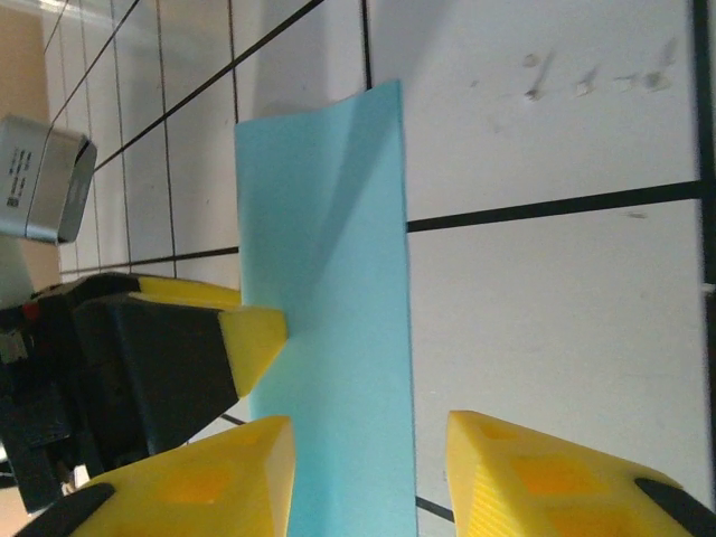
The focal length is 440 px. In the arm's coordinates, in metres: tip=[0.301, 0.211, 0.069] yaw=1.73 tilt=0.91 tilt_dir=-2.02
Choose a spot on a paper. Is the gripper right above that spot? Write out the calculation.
Paper: at (336, 280)
Where the gripper would land: (507, 385)
Offset right in the image ≈ -0.077 m
Offset up in the image ≈ 0.033 m
Image right, in the arm's axes = (cos(yaw), sin(yaw)) = (cos(1.73), sin(1.73)) = (-0.159, 0.987)
Image up, in the arm's axes = (-sin(yaw), cos(yaw)) = (-0.987, -0.159)
Move = offset right × image right + offset up × image up = -0.077 × (-0.159, 0.987) + 0.033 × (-0.987, -0.159) = (-0.020, -0.081) m
Goal = tip + move = (0.301, 0.211) + (-0.020, -0.081) = (0.281, 0.130) m
Distance to move = √((-0.020)² + (-0.081)²) = 0.083 m
Lined up (within 0.02 m)? 0.083 ≥ 0.02, so no
